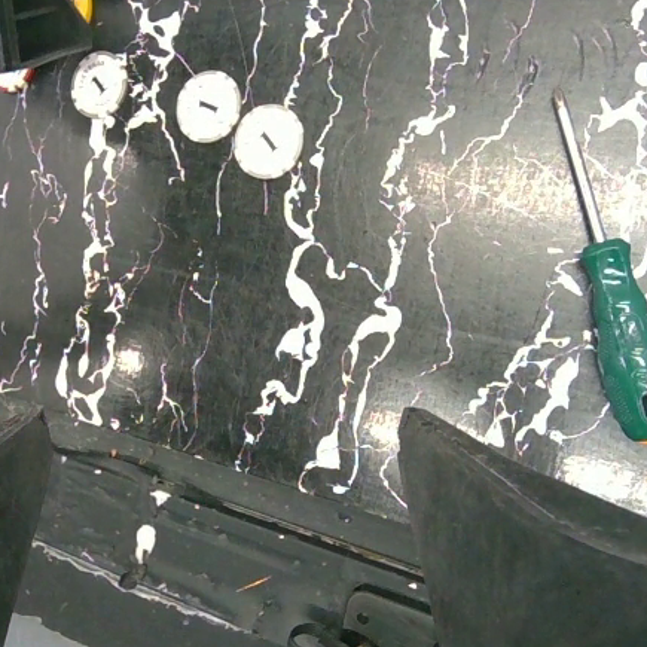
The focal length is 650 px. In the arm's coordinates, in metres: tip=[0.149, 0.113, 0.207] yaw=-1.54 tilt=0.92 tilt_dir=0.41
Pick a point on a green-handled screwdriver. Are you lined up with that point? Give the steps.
Green-handled screwdriver: pixel (634, 350)
Spot straight below the gripper: (389, 361)
Offset right in the image ≈ 0.105 m
Offset up in the image ≈ 0.009 m
Image right, in the arm's axes = (cos(yaw), sin(yaw)) = (cos(-1.54), sin(-1.54)) = (0.031, -1.000)
Image up, in the arm's axes = (-sin(yaw), cos(yaw)) = (1.000, 0.031)
Move = offset right × image right + offset up × image up = 0.105 × (0.031, -1.000) + 0.009 × (1.000, 0.031) = (0.012, -0.105) m
Goal = tip + move = (0.149, 0.113) + (0.012, -0.105) = (0.161, 0.008) m
Length of the move = √(0.012² + (-0.105)²) = 0.106 m
Lined up (within 0.02 m)? 0.106 ≥ 0.02, so no
